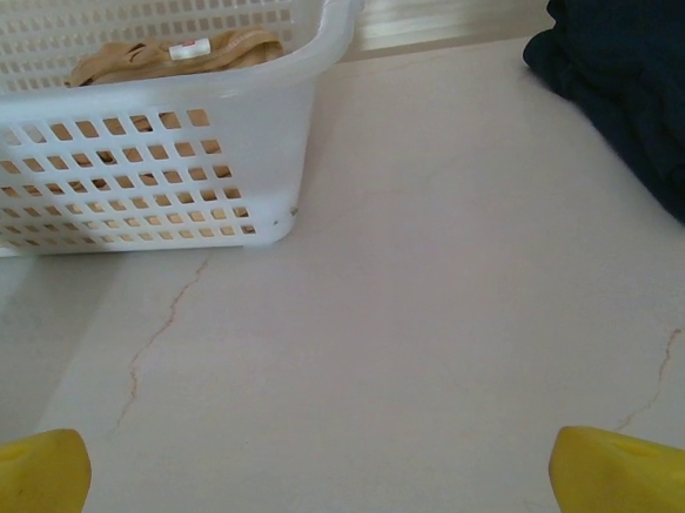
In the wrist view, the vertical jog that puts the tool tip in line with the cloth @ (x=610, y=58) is 7.4 centimeters up.
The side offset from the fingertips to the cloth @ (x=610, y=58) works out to 17.5 centimeters to the right.
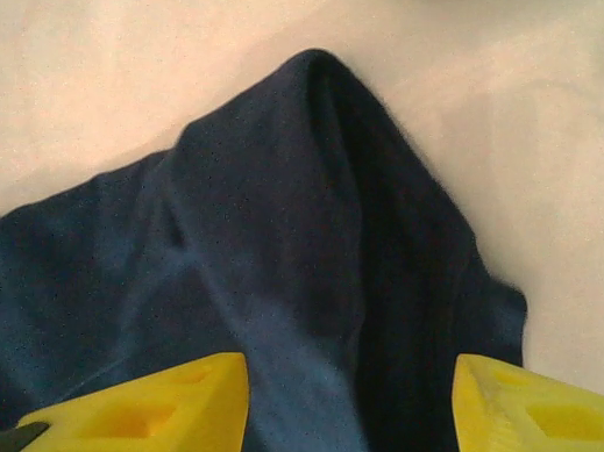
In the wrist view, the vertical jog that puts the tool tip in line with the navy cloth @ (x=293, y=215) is 1.4 centimeters up.
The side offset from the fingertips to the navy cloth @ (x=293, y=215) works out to 1.6 centimeters to the left.
